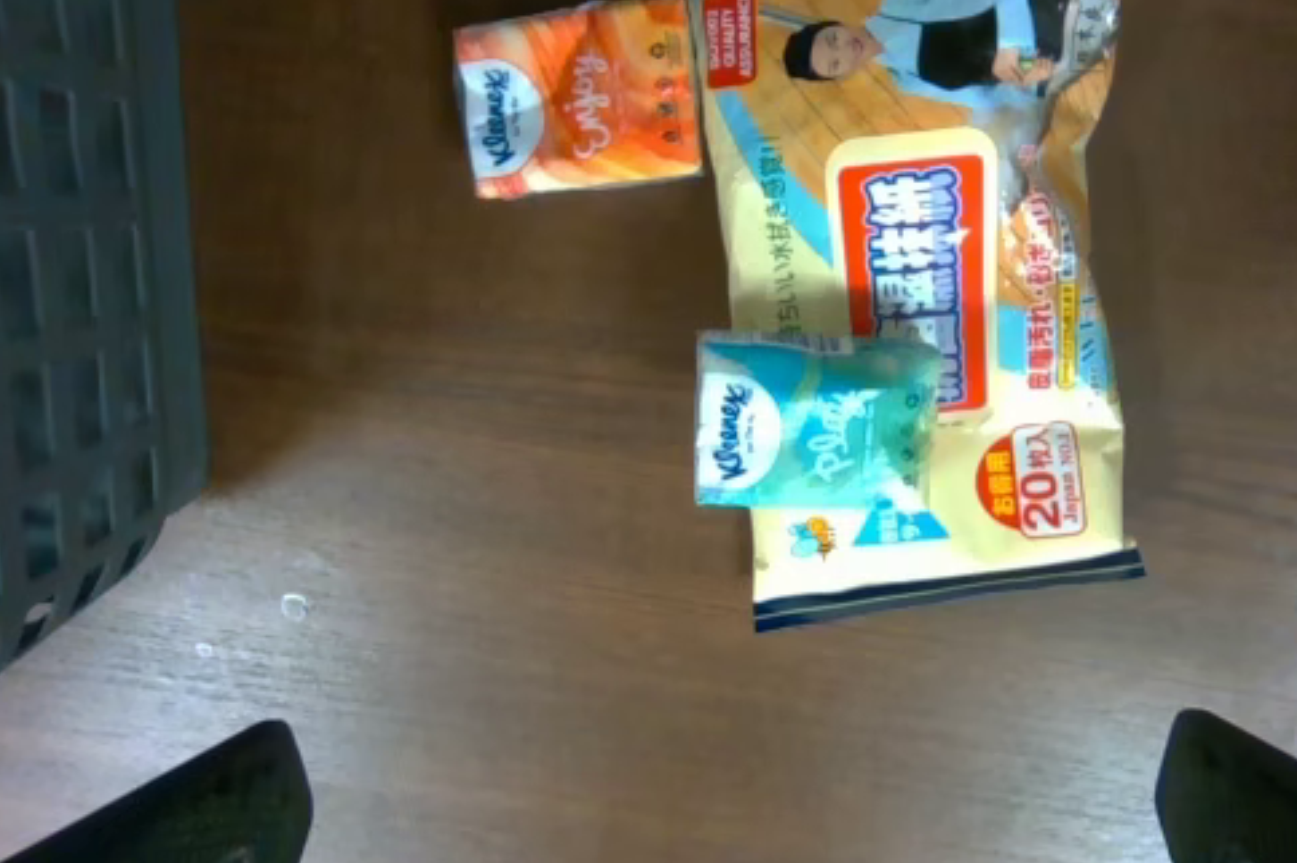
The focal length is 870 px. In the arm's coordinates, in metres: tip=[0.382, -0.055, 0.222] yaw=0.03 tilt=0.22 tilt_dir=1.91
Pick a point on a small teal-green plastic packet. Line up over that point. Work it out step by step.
Small teal-green plastic packet: at (818, 406)
Spot straight below the gripper: (774, 429)
Error right in the image ≈ 0.013 m
Error up in the image ≈ 0.008 m
Image right, in the arm's axes = (cos(yaw), sin(yaw)) = (cos(0.03), sin(0.03)) = (1.000, 0.030)
Image up, in the arm's axes = (-sin(yaw), cos(yaw)) = (-0.030, 1.000)
Move = error right * image right + error up * image up = 0.013 * (1.000, 0.030) + 0.008 * (-0.030, 1.000) = (0.013, 0.008) m
New position = tip + move = (0.382, -0.055) + (0.013, 0.008) = (0.395, -0.047) m
Distance to move = sqrt(0.013^2 + 0.008^2) = 0.015 m
Lined up before moving (within 0.02 m)? 0.015 < 0.02, so yes
